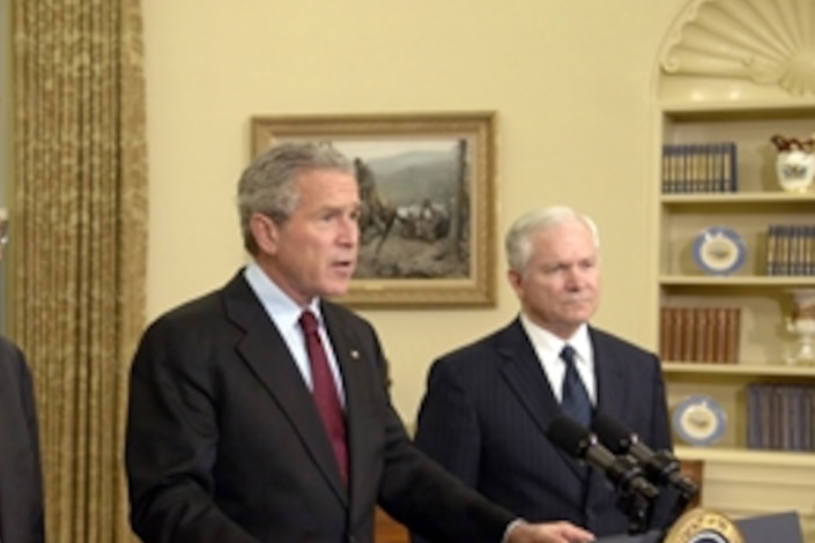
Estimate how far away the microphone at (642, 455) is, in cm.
191.9
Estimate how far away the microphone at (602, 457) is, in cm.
192.3
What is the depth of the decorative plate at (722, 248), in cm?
627.7
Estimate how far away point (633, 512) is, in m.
1.86
